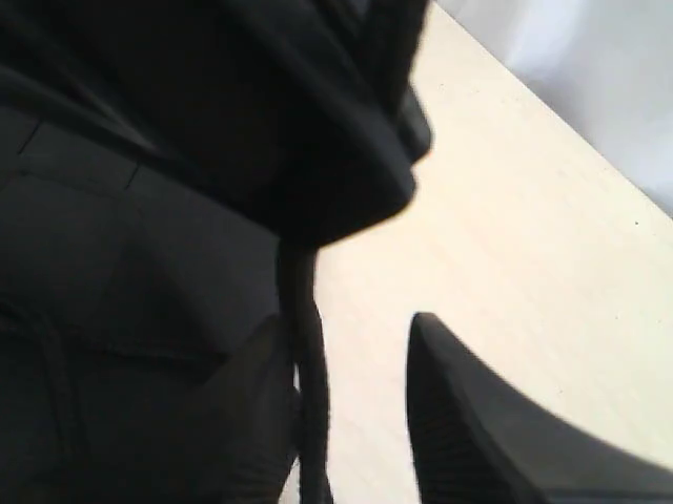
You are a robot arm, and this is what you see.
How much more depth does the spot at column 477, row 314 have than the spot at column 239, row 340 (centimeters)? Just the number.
10.5
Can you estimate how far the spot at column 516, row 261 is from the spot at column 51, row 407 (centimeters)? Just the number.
24.6
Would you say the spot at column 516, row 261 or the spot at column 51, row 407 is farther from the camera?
spot at column 516, row 261
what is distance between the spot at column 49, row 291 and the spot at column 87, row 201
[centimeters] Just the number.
3.4
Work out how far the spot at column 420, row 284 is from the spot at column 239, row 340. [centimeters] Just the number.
13.0
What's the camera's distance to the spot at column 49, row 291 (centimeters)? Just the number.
16.5
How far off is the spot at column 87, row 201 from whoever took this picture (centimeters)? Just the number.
18.2
